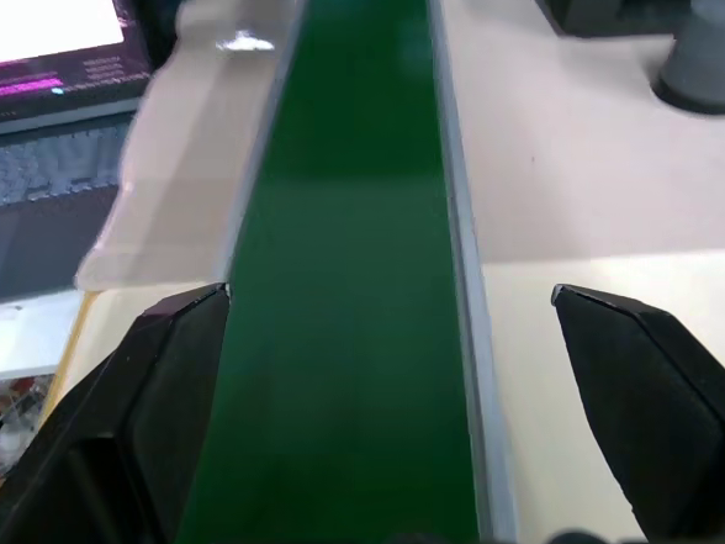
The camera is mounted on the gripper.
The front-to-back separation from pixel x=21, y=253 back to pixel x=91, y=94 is 6 centimeters.
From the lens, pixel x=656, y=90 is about 35 centimeters away.
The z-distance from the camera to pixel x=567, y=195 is 28 centimeters.
